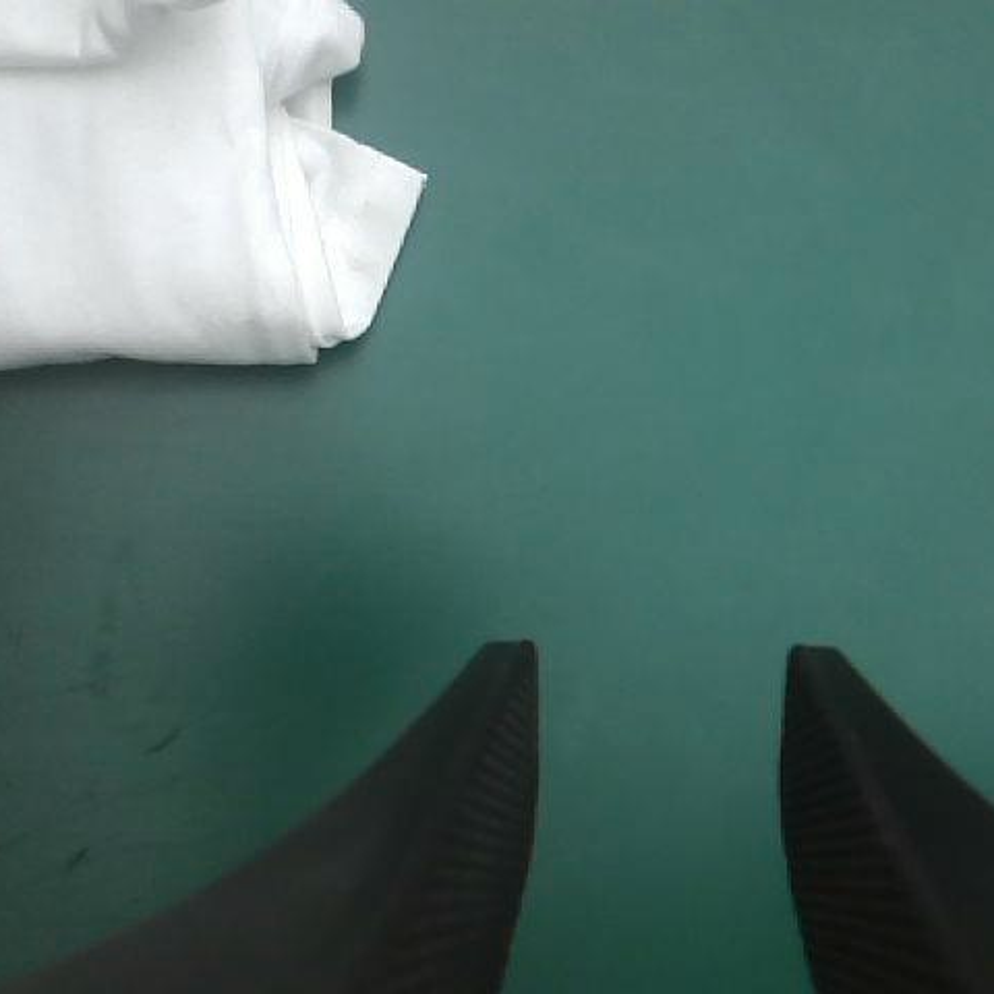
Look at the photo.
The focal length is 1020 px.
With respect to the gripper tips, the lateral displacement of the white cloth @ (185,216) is 11 centimetres to the left.
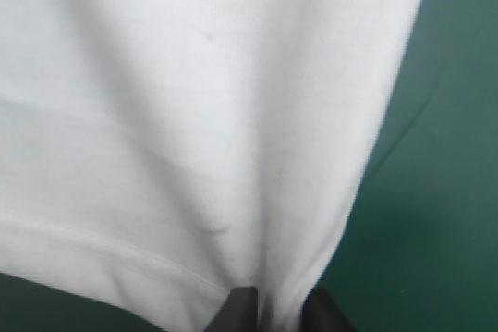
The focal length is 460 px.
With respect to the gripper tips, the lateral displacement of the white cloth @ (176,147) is 3 centimetres to the left.
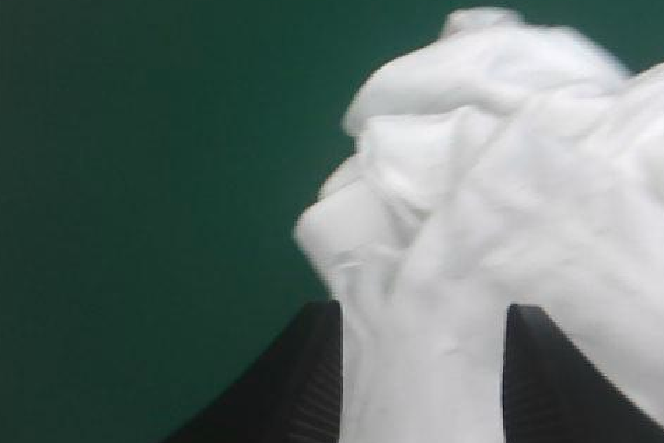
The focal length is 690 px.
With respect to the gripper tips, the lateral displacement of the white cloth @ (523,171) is 4 centimetres to the right.
